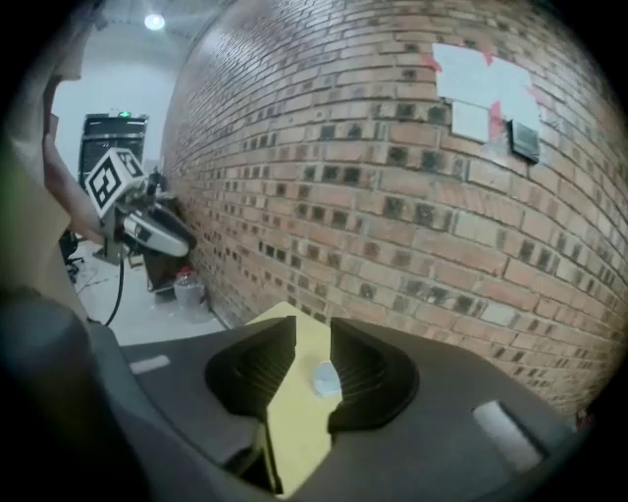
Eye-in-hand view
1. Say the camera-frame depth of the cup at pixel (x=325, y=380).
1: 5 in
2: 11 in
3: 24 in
2
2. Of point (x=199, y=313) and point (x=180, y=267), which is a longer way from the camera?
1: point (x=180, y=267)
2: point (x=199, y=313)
1
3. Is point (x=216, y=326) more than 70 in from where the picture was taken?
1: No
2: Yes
1
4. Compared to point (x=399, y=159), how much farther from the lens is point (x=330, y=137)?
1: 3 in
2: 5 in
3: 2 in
1
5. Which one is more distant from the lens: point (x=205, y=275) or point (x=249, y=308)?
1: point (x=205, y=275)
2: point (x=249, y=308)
1
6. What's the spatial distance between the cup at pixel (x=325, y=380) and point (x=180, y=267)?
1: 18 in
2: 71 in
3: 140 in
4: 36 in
2
